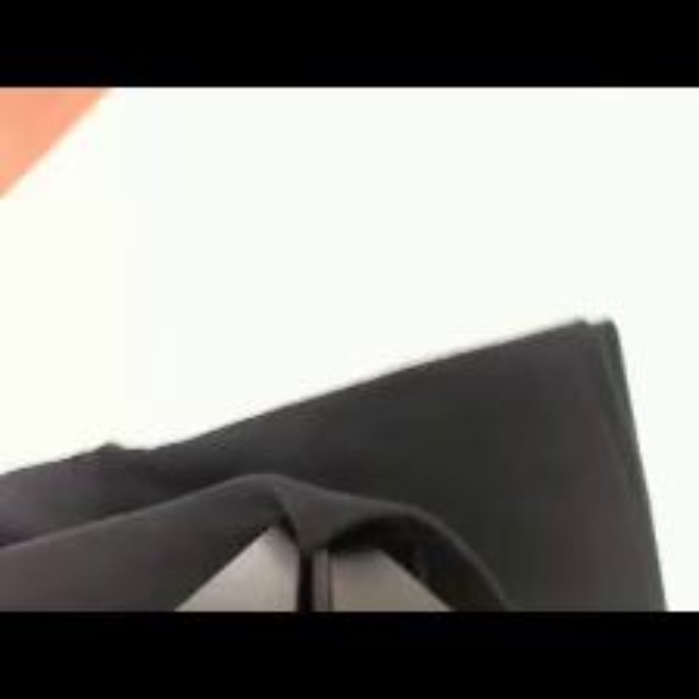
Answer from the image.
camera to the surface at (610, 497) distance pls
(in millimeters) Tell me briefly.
Looking through the camera, the surface at (610, 497) is about 238 mm away.
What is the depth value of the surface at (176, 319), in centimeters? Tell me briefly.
The surface at (176, 319) is at a depth of 39.3 cm.
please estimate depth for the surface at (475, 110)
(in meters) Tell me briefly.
The surface at (475, 110) has a depth from the camera of 0.280 m.
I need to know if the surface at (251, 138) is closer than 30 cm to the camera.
no
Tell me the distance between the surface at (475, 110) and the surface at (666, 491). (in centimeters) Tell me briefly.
Straight-line distance, the surface at (475, 110) to the surface at (666, 491): 15.8 cm.
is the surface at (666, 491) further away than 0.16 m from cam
yes
